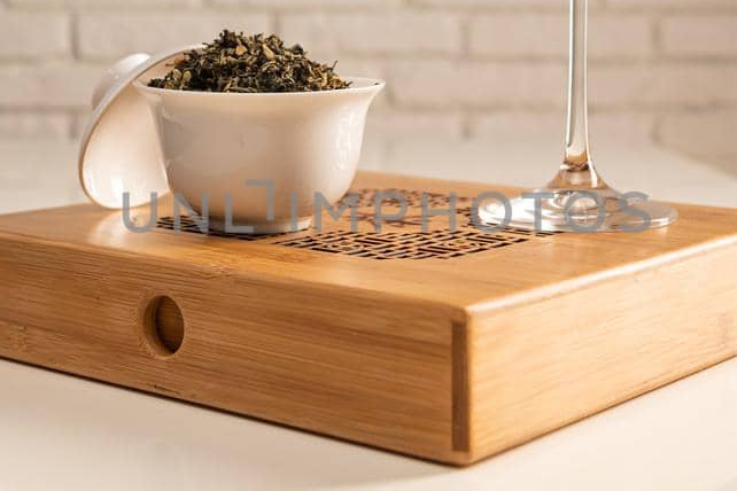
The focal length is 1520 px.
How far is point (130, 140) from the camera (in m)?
0.818
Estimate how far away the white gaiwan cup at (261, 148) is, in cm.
72.0
